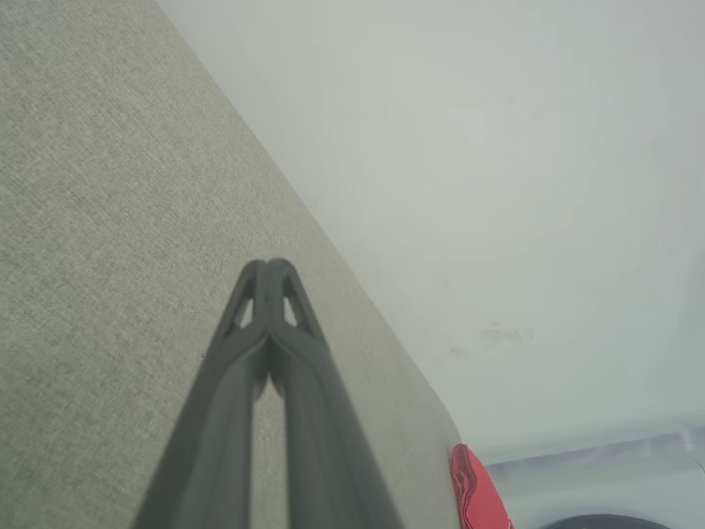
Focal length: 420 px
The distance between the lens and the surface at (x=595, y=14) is 54.1 cm.
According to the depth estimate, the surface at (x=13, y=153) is 15.5 cm from the camera.
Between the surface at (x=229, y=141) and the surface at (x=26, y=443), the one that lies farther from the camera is the surface at (x=229, y=141).
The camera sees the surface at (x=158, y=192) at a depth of 23.0 cm.
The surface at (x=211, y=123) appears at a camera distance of 31.5 cm.
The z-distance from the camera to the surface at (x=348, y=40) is 54.7 cm.
